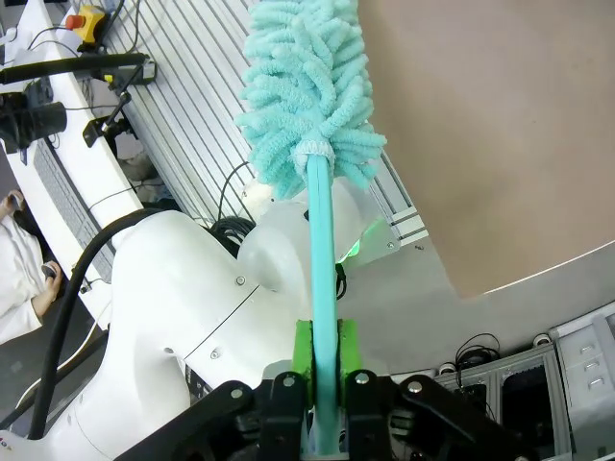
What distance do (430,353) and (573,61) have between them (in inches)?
59.91

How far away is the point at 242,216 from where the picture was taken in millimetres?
715

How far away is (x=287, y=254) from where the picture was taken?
0.39 metres

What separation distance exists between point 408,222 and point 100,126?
673 millimetres

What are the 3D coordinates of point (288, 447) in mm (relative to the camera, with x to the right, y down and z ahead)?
(-4, 52, 76)

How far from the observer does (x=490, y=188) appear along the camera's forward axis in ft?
1.22

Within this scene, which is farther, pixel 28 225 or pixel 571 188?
pixel 28 225

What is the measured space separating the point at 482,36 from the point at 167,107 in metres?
0.62

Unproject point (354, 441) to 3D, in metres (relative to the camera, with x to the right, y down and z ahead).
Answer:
(0.012, 0.051, 0.076)

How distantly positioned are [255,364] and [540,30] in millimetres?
462

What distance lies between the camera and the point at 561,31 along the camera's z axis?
257mm

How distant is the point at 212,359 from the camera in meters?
0.29

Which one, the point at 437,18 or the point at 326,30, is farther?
the point at 437,18

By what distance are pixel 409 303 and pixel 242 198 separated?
3.456 feet

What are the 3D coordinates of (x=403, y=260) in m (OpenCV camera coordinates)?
(0.405, 0.095, 1.409)

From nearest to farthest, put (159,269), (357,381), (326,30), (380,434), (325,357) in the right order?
(380,434), (357,381), (325,357), (326,30), (159,269)

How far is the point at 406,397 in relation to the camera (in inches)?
3.74

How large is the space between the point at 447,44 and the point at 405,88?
7.4cm

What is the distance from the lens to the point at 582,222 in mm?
335

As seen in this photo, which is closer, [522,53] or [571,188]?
[522,53]

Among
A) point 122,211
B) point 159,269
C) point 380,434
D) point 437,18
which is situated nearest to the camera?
point 380,434

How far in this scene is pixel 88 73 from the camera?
677mm

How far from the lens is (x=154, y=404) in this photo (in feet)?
0.95
